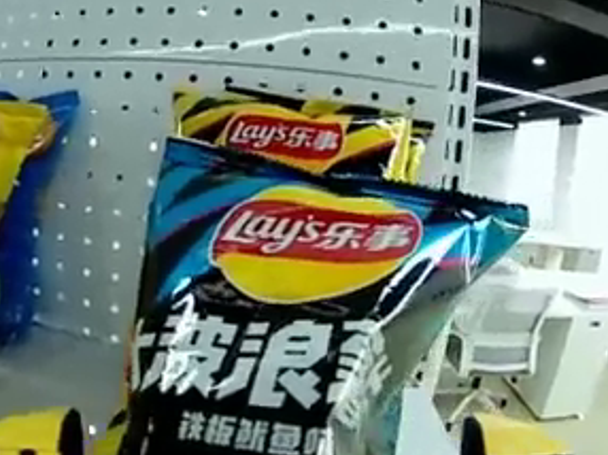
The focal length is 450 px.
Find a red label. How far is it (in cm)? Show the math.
Location: (256, 132)
Edges: (225, 131), (343, 143)
Apparent span = sqrt((343 - 225)^2 + (143 - 131)^2) = 119 px
Real span ≈ 5.4 cm
Depth = focal length * real span / apparent span = 450 * 5.4 / 119 = 20.4 cm
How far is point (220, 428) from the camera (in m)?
0.074
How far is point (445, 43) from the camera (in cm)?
28.3
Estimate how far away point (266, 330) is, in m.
0.090
